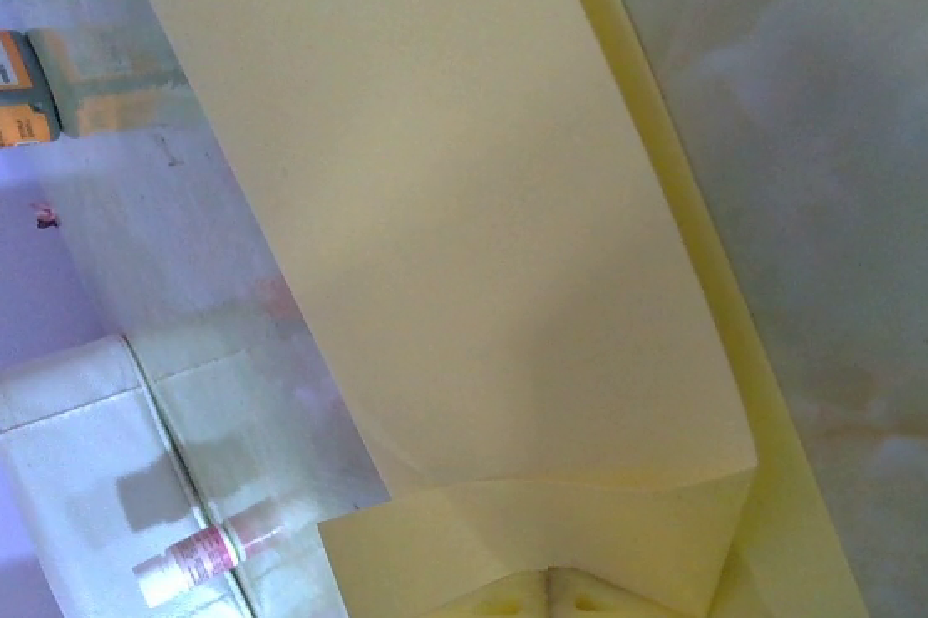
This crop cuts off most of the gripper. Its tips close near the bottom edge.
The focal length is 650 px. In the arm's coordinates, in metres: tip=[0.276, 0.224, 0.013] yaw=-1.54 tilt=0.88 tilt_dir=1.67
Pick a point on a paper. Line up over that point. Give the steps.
Paper: at (451, 247)
Where the gripper would land: (558, 597)
Offset right in the image ~ -0.019 m
Offset up in the image ~ 0.049 m
Image right, in the arm's axes = (cos(yaw), sin(yaw)) = (cos(-1.54), sin(-1.54)) = (0.031, -1.000)
Image up, in the arm's axes = (-sin(yaw), cos(yaw)) = (1.000, 0.031)
Move = offset right * image right + offset up * image up = -0.019 * (0.031, -1.000) + 0.049 * (1.000, 0.031) = (0.048, 0.021) m
Goal = tip + move = (0.276, 0.224) + (0.048, 0.021) = (0.324, 0.245) m
Distance to move = sqrt(0.048**2 + 0.021**2) = 0.052 m
Lined up before the move (within 0.02 m)? 0.052 >= 0.02, so no
